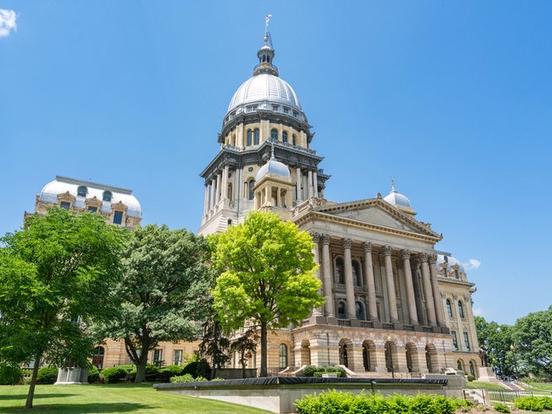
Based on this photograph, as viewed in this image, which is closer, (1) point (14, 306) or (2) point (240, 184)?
(1) point (14, 306)

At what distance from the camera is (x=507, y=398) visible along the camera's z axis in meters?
34.9

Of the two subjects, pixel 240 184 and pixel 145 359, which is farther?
pixel 240 184

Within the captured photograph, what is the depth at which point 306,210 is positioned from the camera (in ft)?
162

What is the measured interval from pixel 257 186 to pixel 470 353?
47591 mm

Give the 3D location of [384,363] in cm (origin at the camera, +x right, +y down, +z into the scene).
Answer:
(1147, 1650, 4550)

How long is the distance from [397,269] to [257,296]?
29465mm

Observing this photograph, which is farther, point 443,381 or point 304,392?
point 443,381

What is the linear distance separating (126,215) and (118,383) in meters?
35.2

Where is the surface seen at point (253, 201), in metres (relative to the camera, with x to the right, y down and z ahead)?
(-3.71, -0.96, 69.31)

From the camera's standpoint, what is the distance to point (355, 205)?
51960 millimetres

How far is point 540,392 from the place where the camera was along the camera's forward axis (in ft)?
148

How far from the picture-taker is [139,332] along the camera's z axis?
126 feet

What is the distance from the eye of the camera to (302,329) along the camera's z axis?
44942 millimetres

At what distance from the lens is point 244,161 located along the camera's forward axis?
238 feet

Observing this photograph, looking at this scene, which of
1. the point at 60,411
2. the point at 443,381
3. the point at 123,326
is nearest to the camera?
the point at 60,411

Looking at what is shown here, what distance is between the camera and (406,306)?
179ft

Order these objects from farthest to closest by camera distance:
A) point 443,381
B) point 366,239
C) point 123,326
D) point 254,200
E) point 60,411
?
point 254,200
point 366,239
point 123,326
point 443,381
point 60,411

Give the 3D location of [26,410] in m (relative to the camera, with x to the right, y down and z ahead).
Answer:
(-10.59, 8.64, 18.03)

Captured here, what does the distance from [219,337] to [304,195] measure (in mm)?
36505

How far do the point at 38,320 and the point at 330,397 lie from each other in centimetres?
1394

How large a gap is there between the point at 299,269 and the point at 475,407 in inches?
619

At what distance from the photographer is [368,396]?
20.5 metres
